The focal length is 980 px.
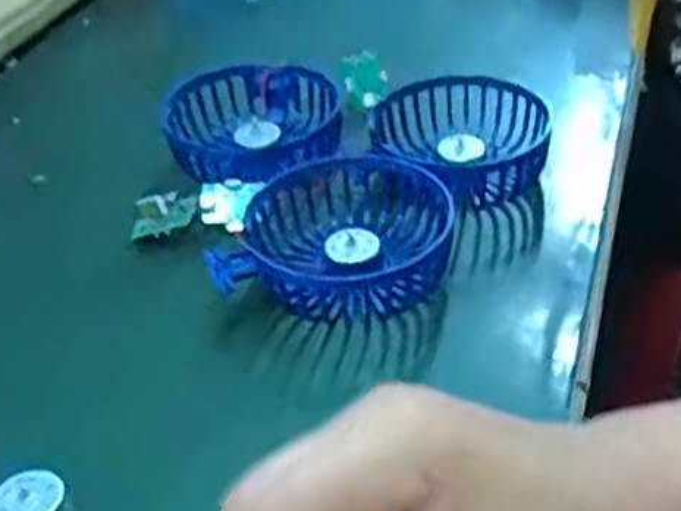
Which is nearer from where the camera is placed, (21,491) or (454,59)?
(21,491)

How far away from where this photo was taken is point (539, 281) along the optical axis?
464mm

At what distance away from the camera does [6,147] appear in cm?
54.6

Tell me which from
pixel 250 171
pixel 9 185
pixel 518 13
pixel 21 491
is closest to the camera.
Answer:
pixel 21 491

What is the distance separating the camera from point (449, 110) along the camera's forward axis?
0.516 m

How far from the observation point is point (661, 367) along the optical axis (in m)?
1.219

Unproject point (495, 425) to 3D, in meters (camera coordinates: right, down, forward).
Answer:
(0.041, 0.045, 0.256)

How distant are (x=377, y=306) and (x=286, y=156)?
10.1 cm

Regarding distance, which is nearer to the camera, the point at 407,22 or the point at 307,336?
the point at 307,336

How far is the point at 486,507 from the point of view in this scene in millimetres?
243

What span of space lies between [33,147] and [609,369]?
2.868ft

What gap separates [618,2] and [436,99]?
185mm

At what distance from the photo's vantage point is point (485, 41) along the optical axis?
664 mm

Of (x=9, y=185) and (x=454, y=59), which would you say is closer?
(x=9, y=185)

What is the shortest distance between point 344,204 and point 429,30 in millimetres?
296

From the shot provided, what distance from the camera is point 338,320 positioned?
0.404 metres

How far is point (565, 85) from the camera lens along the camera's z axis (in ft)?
1.912

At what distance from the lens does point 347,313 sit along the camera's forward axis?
404 millimetres

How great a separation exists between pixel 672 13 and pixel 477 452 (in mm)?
653

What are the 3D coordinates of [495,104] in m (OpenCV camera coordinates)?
(0.080, -0.078, 0.505)

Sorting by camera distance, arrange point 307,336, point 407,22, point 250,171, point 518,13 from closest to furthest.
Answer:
point 307,336, point 250,171, point 518,13, point 407,22

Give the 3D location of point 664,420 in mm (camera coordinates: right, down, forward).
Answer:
(102, 52, 300)

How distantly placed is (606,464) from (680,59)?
2.054ft
